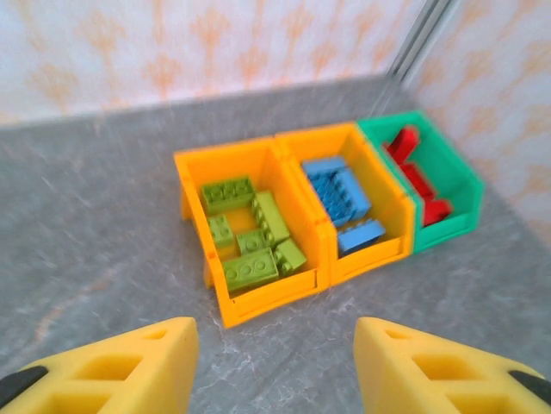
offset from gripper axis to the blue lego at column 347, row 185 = right by 9.4 cm, down by 9.6 cm
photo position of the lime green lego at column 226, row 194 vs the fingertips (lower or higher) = higher
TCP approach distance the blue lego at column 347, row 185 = 34.9 cm
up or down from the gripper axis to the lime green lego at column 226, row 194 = down
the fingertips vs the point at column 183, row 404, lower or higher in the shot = higher
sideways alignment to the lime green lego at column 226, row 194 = left by 6.1 cm
